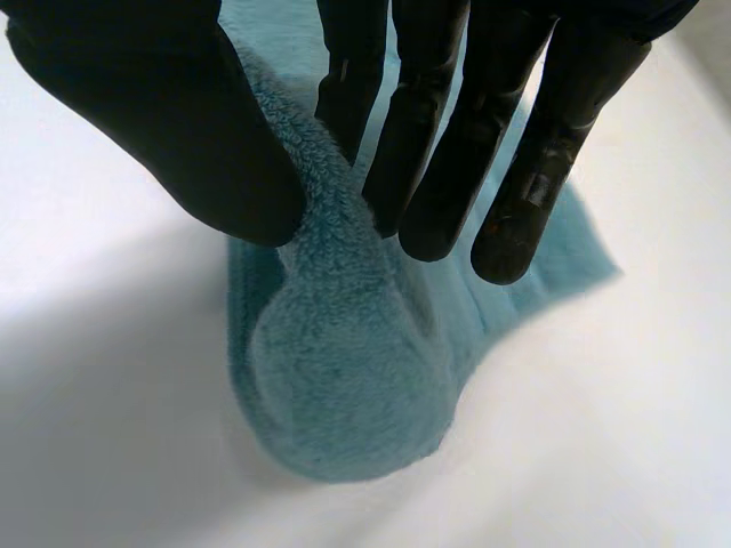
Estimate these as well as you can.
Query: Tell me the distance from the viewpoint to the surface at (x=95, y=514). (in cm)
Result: 17.6 cm
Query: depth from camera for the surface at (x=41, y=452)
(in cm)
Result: 17.5 cm
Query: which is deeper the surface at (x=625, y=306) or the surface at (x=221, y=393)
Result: the surface at (x=625, y=306)
